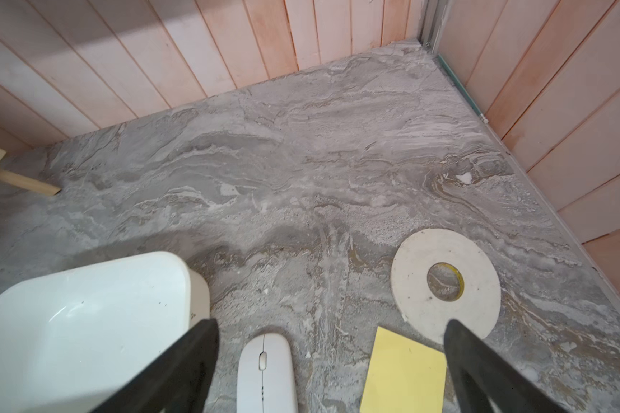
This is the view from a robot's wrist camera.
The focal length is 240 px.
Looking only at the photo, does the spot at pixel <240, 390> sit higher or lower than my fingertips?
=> Lower
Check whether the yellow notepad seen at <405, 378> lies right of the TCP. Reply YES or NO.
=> YES
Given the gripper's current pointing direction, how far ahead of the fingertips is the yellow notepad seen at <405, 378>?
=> 8.4 centimetres
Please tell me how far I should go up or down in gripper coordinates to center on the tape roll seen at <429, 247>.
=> 10.5 centimetres down
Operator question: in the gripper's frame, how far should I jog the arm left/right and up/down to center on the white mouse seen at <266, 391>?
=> 6.6 centimetres to the left, then 18.6 centimetres down
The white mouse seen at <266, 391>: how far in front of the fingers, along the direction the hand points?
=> 7.2 centimetres
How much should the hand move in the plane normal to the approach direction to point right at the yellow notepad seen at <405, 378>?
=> 7.7 centimetres to the right, then 18.5 centimetres down
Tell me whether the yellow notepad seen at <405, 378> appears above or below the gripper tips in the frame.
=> Below
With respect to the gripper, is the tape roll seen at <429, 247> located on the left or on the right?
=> Right
